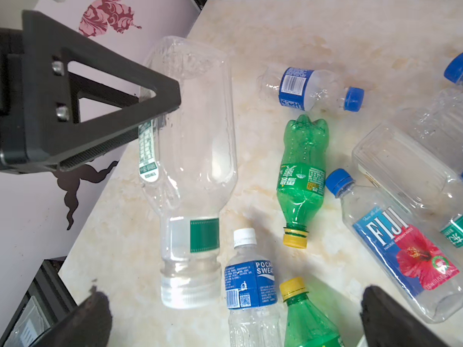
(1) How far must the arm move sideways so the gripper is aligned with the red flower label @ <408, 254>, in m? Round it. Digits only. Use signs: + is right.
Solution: +0.17
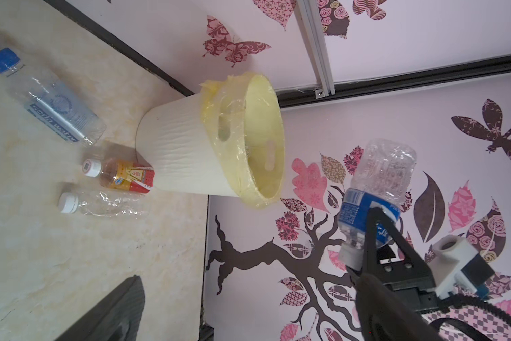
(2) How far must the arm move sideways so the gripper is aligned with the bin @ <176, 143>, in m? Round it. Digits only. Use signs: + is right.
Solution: -0.14
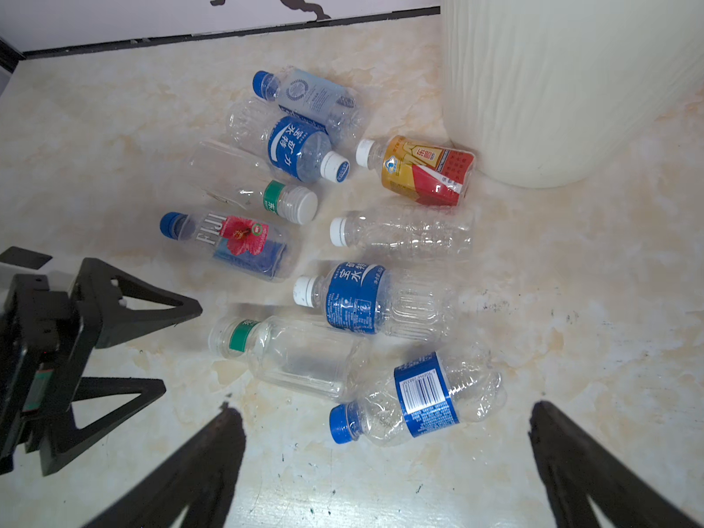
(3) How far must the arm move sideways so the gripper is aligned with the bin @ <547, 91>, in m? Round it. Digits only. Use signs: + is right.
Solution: +0.12
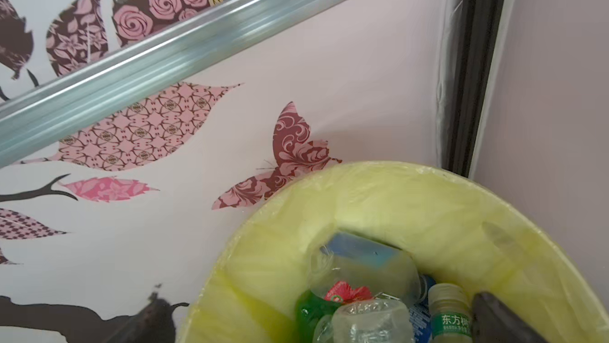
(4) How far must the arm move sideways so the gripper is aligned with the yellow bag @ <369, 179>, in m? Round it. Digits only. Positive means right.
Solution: +0.05
